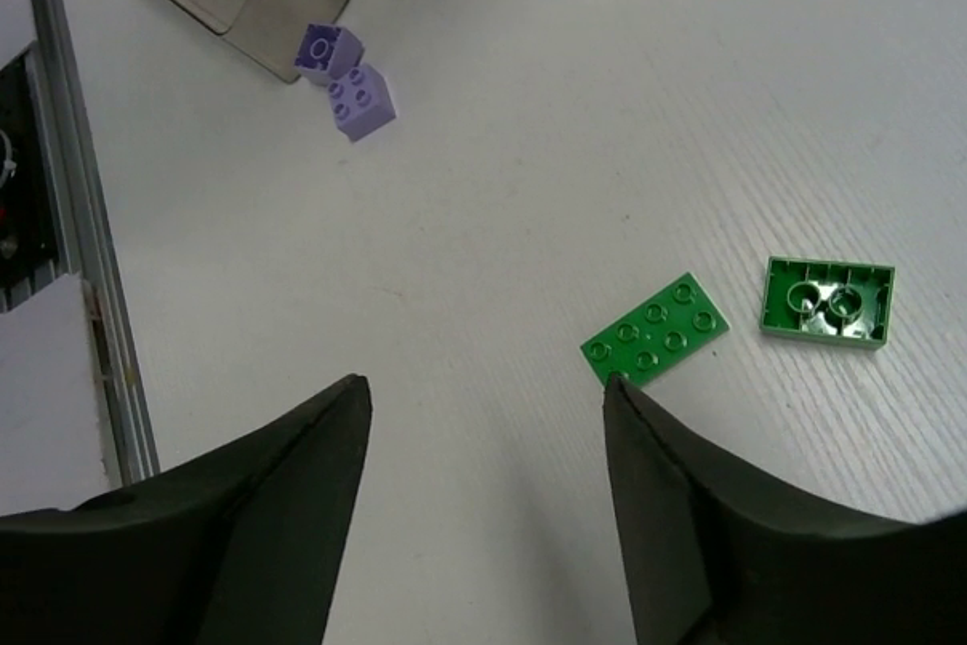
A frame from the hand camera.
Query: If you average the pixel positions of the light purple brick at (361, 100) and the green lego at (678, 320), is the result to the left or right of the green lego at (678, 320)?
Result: Left.
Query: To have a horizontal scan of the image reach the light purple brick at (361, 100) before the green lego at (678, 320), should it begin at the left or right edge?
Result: Left.
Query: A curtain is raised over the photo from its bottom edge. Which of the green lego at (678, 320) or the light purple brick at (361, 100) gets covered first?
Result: The green lego.
